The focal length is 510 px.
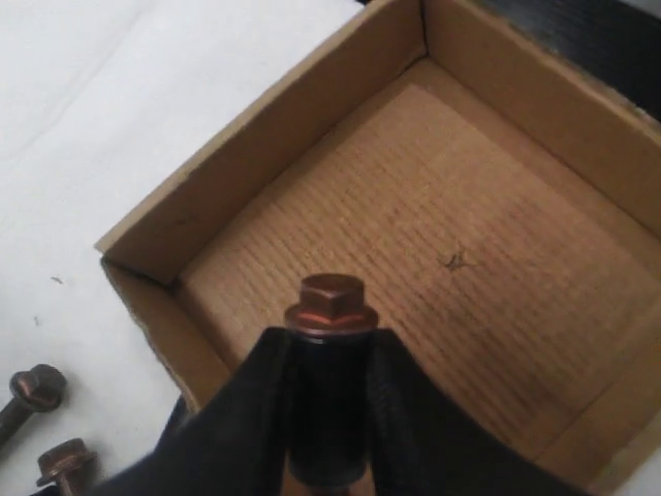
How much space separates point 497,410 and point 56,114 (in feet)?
0.783

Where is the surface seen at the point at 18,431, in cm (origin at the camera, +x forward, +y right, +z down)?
(20.6, -12.6, 8.3)

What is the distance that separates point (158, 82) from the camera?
24.7cm

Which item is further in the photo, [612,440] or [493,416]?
[493,416]

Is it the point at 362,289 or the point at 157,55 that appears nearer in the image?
the point at 362,289

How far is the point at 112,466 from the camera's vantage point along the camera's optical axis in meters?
0.196

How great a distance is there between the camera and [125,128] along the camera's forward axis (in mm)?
242

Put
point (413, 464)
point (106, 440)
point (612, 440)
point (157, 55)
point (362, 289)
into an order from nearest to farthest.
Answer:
point (413, 464)
point (362, 289)
point (612, 440)
point (106, 440)
point (157, 55)

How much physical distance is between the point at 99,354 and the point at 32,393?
2.6cm

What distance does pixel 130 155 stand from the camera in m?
0.237

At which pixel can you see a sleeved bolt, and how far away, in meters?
[331,306], 0.105 meters

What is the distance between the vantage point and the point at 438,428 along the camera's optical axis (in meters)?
0.077

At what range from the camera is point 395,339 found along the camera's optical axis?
0.358 ft

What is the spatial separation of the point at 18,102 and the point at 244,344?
17.5 cm

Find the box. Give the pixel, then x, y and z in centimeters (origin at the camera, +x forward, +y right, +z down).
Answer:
(258, 118), at (19.3, -2.7, -4.1)

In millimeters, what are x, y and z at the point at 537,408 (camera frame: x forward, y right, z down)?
(176, 71, 63)

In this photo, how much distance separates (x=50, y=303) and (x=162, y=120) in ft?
0.312

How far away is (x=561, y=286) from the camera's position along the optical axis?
0.613ft

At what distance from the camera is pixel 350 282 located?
110 millimetres
